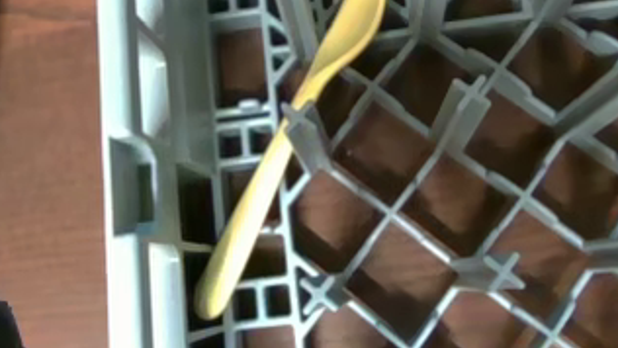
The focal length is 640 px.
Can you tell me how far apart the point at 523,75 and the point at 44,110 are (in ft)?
0.732

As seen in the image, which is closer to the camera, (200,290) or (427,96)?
(200,290)

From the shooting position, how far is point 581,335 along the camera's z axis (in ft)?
0.854

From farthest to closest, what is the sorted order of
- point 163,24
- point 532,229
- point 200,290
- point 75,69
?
point 75,69
point 532,229
point 200,290
point 163,24

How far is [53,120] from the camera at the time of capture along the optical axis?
0.989ft

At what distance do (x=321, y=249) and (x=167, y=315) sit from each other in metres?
0.091

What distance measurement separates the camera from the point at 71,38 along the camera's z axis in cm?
30.8

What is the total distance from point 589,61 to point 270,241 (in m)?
0.160

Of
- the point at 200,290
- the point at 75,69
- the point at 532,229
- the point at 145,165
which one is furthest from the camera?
the point at 75,69

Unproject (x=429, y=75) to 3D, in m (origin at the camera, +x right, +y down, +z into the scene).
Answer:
(0.054, -0.044, 0.281)

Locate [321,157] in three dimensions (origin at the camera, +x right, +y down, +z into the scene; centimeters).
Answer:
(0.5, -0.7, 24.2)

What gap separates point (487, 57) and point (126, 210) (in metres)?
0.169

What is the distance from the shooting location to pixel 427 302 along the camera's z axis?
270 millimetres

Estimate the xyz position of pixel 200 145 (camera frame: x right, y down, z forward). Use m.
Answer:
(-0.043, -0.012, 0.252)

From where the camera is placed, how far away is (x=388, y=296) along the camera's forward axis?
0.272m

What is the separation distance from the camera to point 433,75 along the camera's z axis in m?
0.281

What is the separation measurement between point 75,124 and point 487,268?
0.197 metres

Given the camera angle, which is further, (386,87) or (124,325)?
(386,87)

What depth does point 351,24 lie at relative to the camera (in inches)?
9.94

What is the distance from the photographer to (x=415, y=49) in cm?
28.1

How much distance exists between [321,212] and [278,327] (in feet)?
0.169

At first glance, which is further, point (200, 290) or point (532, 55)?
point (532, 55)

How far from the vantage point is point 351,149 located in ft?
0.922
